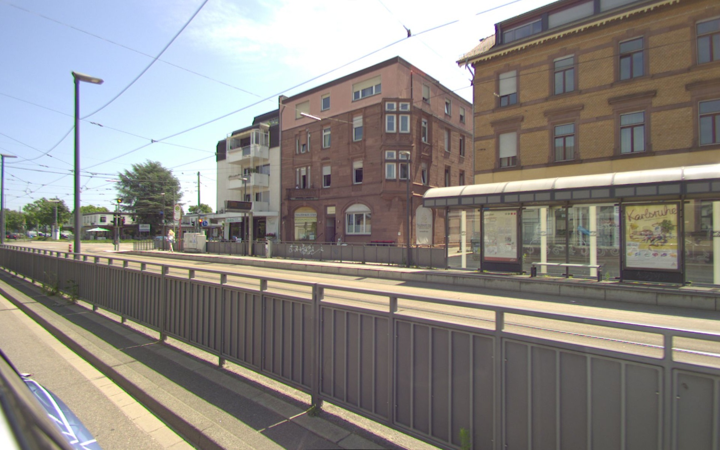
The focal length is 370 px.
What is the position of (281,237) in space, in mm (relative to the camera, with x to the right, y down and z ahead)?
(-7186, 1262, 36615)

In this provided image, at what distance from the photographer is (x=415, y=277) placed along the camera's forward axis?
1266cm

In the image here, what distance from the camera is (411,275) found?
41.8 feet

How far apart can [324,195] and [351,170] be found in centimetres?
363

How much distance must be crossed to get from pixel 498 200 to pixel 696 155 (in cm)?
1270

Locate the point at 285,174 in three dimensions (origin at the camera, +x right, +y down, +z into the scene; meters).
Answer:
(-6.67, -4.65, 36.35)

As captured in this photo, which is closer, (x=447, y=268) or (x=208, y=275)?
(x=447, y=268)

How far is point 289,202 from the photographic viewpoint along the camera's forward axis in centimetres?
3334

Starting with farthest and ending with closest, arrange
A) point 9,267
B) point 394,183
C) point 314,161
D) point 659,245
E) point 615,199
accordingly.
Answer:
point 314,161 > point 394,183 > point 9,267 > point 659,245 > point 615,199

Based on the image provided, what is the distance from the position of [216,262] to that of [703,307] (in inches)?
797

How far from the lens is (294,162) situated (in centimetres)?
3554

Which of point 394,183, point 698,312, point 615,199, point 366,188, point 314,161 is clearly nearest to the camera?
point 698,312

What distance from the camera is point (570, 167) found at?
20313mm

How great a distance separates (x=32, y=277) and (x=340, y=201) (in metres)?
22.8

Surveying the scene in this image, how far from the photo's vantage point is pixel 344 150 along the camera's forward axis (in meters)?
31.2

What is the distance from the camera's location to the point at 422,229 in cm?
3036

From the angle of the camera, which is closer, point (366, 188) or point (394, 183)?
point (394, 183)

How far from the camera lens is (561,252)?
66.5ft

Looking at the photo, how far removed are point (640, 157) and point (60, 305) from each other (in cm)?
2304

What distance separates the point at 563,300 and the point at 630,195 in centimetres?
300

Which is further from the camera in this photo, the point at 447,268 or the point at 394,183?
the point at 394,183

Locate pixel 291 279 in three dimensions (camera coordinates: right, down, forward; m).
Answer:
(-2.39, 2.06, 14.31)

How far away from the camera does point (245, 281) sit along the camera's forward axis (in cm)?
1346
